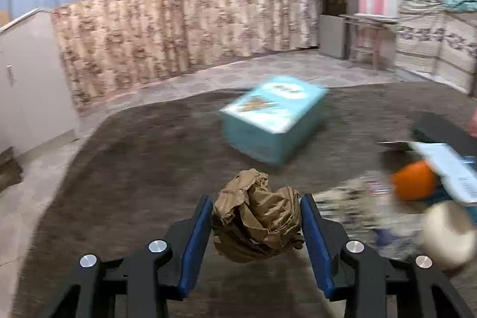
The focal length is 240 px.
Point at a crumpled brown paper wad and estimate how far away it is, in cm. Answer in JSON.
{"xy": [257, 216], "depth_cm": 10.4}
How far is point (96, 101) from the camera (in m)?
1.816
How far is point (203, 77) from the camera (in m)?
2.094
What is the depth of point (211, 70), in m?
2.253
